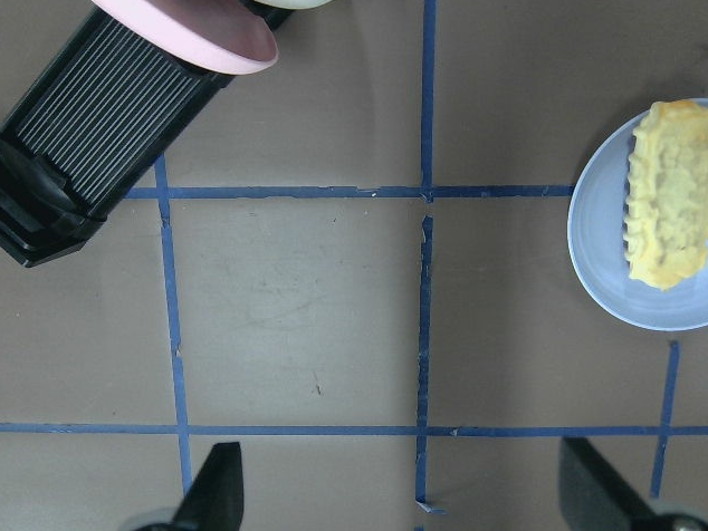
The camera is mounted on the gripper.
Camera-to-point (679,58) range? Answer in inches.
About 17.3 inches

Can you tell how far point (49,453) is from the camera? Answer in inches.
About 21.1 inches

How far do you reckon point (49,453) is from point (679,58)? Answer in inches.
About 27.9 inches

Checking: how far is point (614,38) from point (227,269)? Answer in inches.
About 15.6 inches

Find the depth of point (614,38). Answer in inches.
About 17.2 inches

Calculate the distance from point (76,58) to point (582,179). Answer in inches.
About 17.5 inches

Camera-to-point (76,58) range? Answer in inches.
About 17.3 inches

